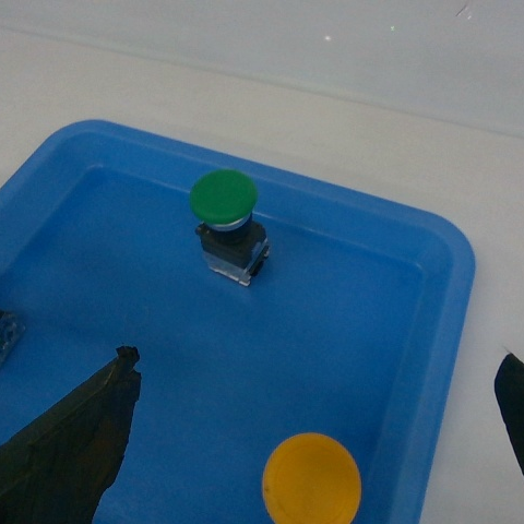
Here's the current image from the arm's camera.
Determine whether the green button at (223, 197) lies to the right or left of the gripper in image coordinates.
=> left
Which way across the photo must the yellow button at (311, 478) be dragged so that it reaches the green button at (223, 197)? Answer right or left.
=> left
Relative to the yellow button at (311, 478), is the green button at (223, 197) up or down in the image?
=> up
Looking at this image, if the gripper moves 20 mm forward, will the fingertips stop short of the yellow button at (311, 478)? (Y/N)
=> Y
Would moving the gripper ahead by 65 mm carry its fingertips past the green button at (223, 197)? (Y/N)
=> N
